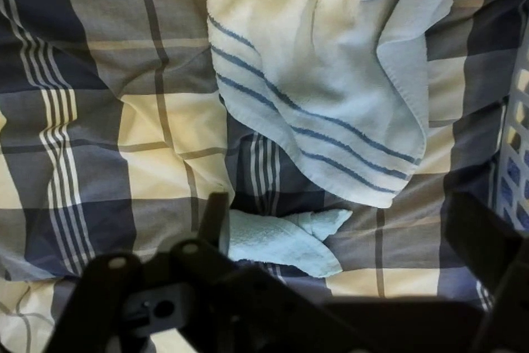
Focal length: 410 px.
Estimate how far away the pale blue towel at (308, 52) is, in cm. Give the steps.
Real span ≈ 23.6 cm
Endpoints: (208, 30), (427, 80)
Span in the image = √((427 - 208)² + (80 - 30)²) = 225 px
Depth = focal length × real span / span in the image = 410 × 23.6 / 225 = 43.0 cm
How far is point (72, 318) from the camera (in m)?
0.09
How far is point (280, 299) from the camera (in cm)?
8.7
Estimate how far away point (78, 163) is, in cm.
49.5
